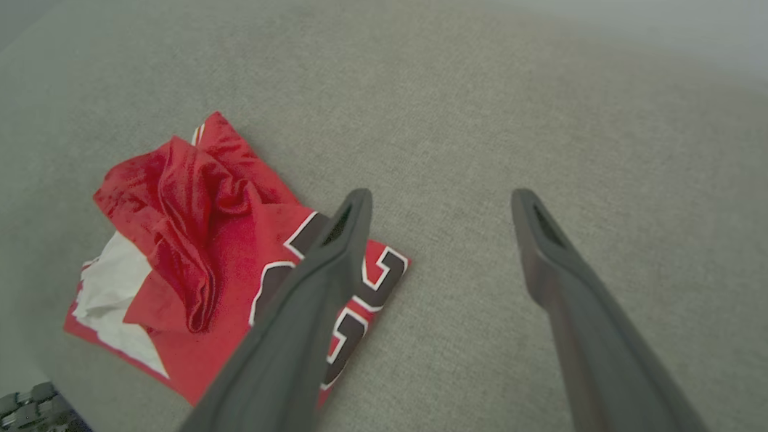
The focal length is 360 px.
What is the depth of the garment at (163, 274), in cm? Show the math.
Actual span: about 17.5 cm
Opposite edges: (110, 348), (252, 150)
Apparent span = sqrt((252 - 110)^2 + (348 - 150)^2) = 244 px
Depth = focal length * actual span / apparent span = 360 * 17.5 / 244 = 25.8 cm
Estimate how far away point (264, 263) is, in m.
0.231
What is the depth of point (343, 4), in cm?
41.2
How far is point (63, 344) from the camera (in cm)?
25.2
